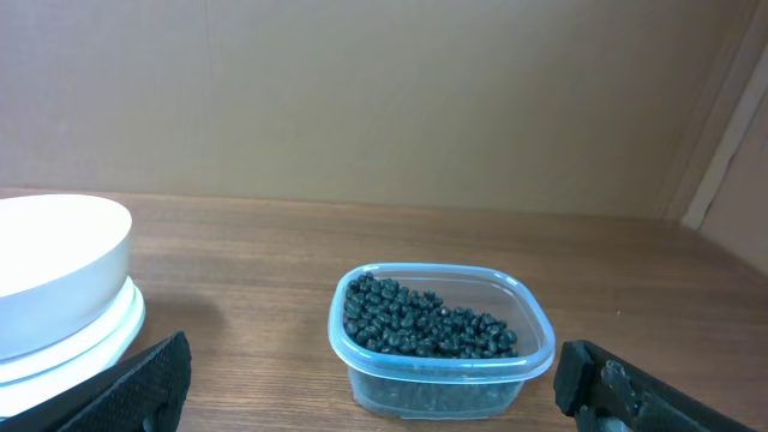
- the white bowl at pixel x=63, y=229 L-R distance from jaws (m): 0.296 to the left
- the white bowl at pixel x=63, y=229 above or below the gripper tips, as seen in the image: above
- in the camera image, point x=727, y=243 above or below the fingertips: above
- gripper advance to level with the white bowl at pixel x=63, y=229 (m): 0.245
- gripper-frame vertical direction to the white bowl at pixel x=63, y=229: down
